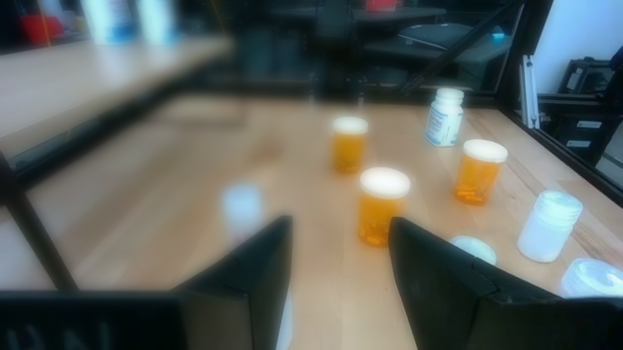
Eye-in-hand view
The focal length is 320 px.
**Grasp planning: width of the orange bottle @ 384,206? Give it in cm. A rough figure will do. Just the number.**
4

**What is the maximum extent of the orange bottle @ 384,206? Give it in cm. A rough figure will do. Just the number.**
8

